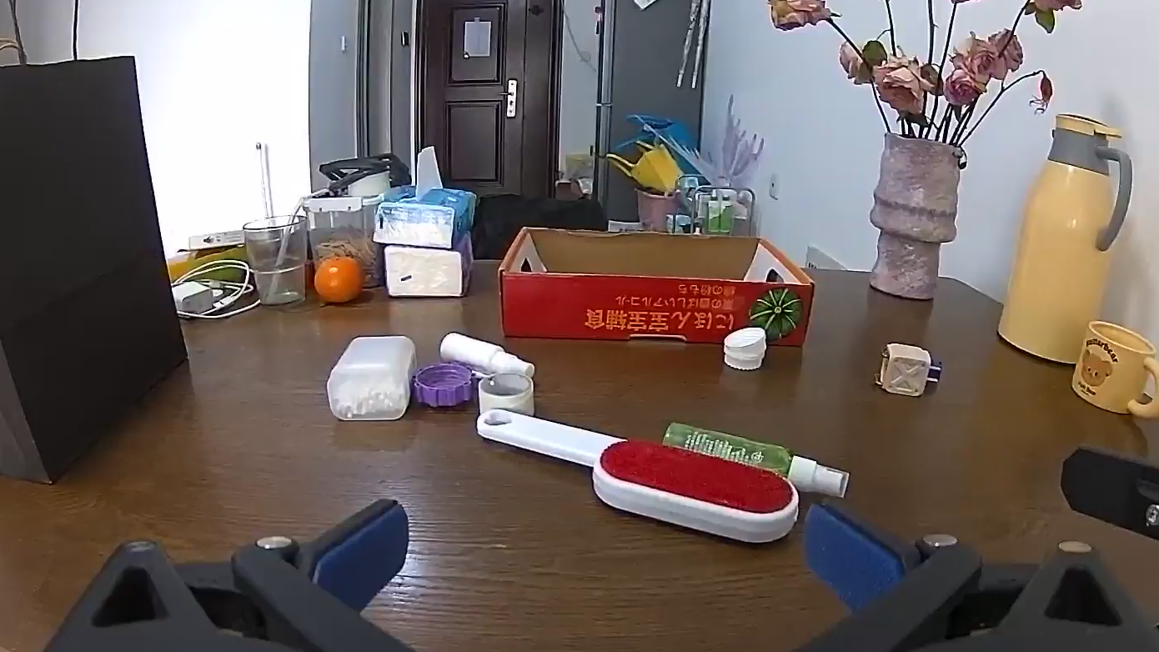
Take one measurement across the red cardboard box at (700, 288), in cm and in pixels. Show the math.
Actual size ~ 32.3 cm
Edge pixels: (501, 282), (813, 292)
Apparent size = sqrt((813 - 501)**2 + (292 - 282)**2) = 312 px
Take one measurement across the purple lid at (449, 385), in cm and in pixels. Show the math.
Actual size ~ 5.1 cm
Edge pixels: (412, 385), (474, 385)
Apparent size = 474 - 412 = 62 px
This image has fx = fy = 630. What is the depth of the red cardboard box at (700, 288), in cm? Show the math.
Distance = focal length * actual size / apparent size = 630 * 32.3 / 312 = 65.2 cm
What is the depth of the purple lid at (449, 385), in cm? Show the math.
Distance = focal length * actual size / apparent size = 630 * 5.1 / 62 = 51.8 cm
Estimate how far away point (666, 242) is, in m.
0.83
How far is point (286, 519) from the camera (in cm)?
35.2
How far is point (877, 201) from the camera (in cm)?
86.0
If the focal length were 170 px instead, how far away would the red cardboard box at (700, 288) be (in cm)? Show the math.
Distance = focal length * actual size / apparent size = 170 * 32.3 / 312 = 17.6 cm
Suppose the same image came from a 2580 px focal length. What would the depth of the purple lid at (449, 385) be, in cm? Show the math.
Distance = focal length * actual size / apparent size = 2580 * 5.1 / 62 = 212.2 cm
